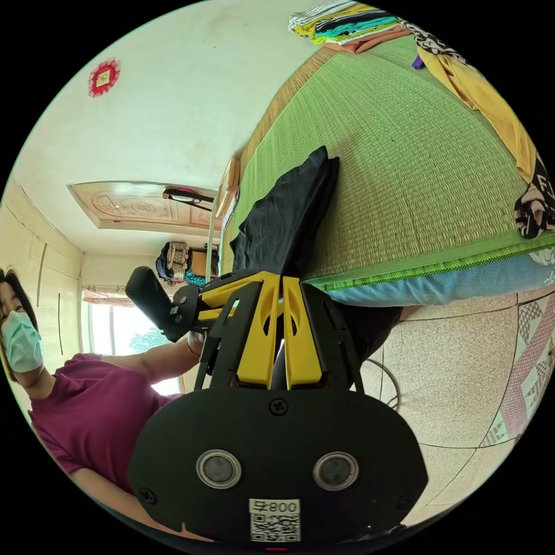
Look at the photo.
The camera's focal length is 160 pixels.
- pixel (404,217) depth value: 6.3 inches
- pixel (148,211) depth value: 58.8 inches
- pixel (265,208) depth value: 20.7 inches
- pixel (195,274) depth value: 97.7 inches
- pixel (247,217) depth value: 26.8 inches
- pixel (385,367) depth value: 25.0 inches
